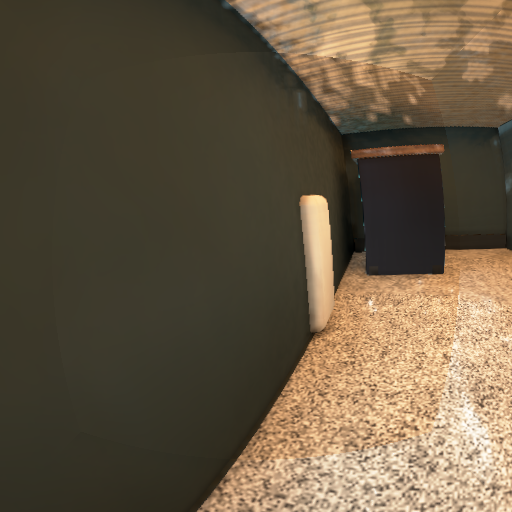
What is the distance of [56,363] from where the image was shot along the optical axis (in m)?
0.178

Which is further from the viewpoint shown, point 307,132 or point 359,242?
point 359,242

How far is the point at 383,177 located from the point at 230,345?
1.302m

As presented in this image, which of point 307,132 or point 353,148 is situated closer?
point 307,132

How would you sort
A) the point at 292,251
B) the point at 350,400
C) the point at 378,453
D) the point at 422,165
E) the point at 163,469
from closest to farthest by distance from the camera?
1. the point at 163,469
2. the point at 378,453
3. the point at 350,400
4. the point at 292,251
5. the point at 422,165

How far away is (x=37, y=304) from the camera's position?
0.556ft

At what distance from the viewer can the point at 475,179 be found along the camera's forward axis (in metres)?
1.515

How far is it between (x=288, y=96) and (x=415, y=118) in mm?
1273

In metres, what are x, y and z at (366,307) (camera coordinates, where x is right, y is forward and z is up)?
(0.488, 1.060, -0.227)

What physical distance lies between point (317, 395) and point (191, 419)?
0.381m

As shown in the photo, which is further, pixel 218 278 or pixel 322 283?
pixel 322 283

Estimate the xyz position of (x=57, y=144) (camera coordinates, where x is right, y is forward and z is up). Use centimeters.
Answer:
(-19.0, 18.2, 10.7)

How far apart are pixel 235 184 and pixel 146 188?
0.212m

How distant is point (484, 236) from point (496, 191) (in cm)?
40.0

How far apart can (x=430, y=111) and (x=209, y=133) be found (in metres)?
1.646

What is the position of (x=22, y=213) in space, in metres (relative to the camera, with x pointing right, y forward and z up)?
(-0.201, 0.158, 0.037)

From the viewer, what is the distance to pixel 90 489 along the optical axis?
16.5 cm

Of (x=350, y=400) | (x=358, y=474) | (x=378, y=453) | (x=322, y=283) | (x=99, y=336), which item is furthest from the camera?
(x=322, y=283)

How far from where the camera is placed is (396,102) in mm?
1157

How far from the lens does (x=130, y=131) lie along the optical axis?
26.1cm

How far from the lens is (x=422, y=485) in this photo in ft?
0.861

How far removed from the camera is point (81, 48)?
17.7 cm

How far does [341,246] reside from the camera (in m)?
1.551
